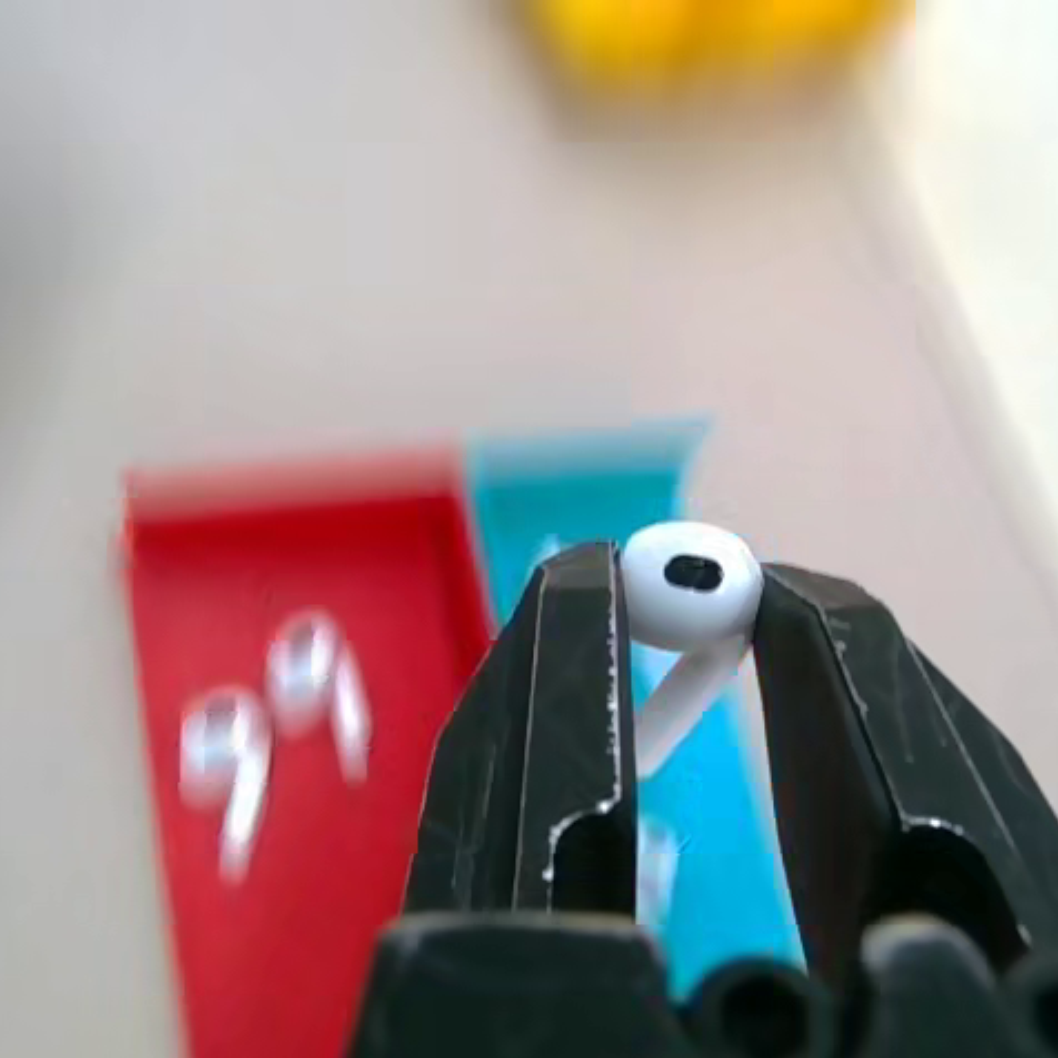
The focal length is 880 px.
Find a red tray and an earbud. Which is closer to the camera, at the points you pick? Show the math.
Red tray: pixel (367, 543), depth ≈ 23.7 cm
Earbud: pixel (223, 723), depth ≈ 20.8 cm
Depths: 20.8 < 23.7
Closer: earbud
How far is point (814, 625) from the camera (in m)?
0.079
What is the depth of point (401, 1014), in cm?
4.5
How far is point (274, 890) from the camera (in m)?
0.200
